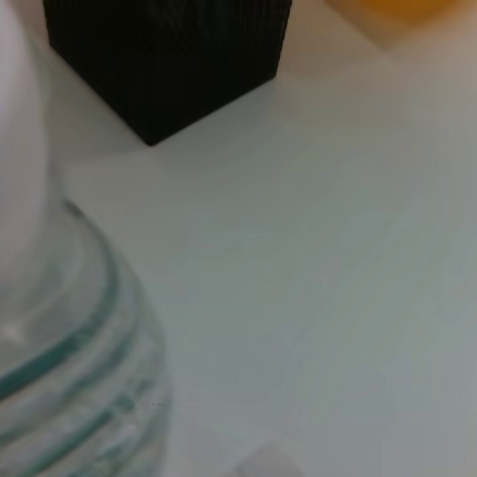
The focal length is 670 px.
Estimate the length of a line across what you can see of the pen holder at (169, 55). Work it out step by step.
Physical span ~ 8.4 cm
Edge pixels: (78, 73), (276, 73)
Span in the image = 276 - 78 = 198 px
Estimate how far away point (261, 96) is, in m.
0.295
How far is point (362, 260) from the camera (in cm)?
26.1
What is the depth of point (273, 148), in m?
0.282
